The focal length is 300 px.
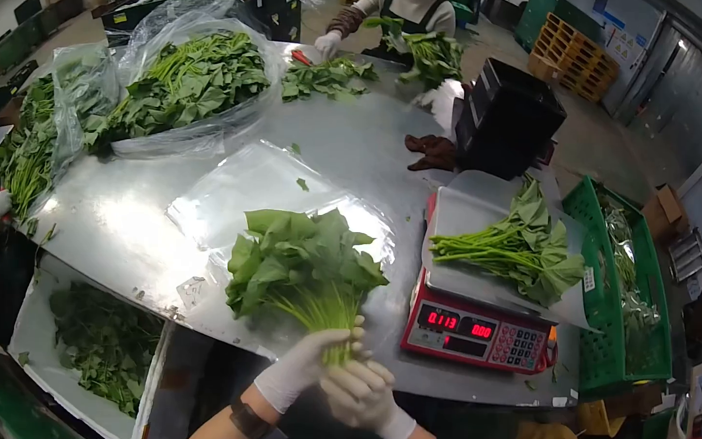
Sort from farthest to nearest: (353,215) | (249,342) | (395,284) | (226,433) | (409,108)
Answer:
(409,108) > (353,215) > (395,284) > (249,342) > (226,433)

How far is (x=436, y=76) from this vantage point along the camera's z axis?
837 millimetres

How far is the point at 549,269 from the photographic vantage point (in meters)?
0.40

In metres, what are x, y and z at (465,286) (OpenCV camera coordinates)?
(0.192, 0.108, 0.459)

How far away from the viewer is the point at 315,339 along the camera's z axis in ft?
1.27

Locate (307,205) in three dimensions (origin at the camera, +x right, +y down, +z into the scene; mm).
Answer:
(-92, -30, 624)

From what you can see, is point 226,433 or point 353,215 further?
point 353,215

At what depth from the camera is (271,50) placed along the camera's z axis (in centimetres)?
94.9

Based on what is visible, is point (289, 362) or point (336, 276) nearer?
point (289, 362)

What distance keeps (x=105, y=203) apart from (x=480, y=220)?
34.18 inches

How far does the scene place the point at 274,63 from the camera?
90.8 cm

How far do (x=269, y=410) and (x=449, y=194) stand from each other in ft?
1.61

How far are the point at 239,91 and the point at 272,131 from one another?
0.477 feet

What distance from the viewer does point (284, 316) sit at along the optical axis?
0.49 meters

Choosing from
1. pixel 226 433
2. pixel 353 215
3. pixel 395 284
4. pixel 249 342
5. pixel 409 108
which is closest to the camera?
pixel 226 433

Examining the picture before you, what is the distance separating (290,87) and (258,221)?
1.875ft

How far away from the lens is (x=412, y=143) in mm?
786

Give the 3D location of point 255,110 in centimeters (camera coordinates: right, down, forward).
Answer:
(-27.0, -32.3, 79.6)

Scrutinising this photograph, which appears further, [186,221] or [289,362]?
[186,221]

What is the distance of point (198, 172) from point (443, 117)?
74.3 centimetres

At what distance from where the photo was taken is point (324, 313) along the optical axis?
1.372ft

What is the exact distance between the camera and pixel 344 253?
446 millimetres

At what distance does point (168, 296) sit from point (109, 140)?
1.758ft
